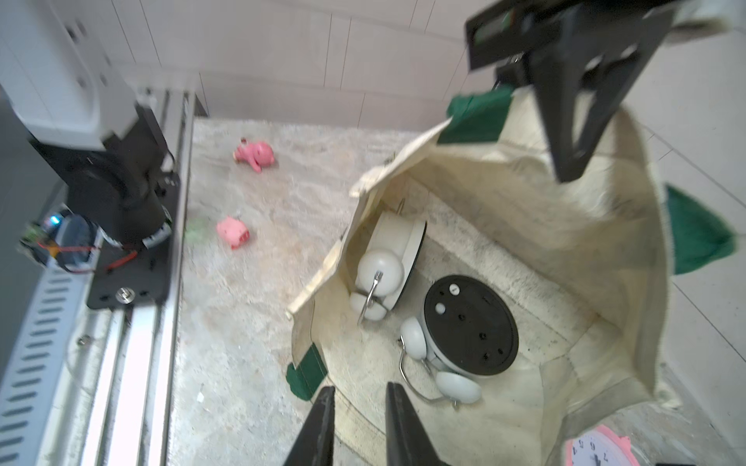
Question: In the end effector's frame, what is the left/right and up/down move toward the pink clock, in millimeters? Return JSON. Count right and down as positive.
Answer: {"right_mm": 302, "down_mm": 279}

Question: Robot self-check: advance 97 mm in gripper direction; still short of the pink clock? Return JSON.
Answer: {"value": true}

